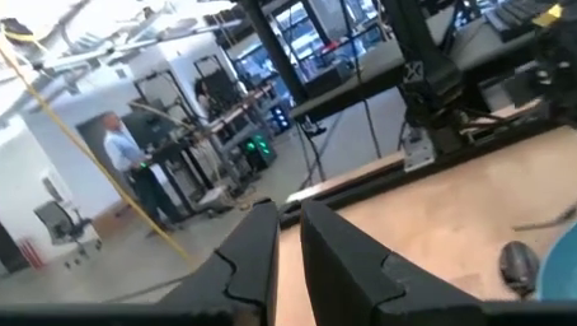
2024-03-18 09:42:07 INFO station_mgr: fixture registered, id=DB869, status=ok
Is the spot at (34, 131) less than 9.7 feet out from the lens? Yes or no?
No.

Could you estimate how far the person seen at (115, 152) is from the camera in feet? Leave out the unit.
16.1

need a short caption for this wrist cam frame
A tilted view past dark gripper fingers over a light tabletop, with a robotics lab in the background.

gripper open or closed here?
Closed, or very nearly

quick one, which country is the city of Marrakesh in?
Marrakesh is in Morocco.

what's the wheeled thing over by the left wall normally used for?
It's an office chair, used for sitting at a desk.

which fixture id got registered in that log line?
DB869

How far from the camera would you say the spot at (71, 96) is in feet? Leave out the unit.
16.0

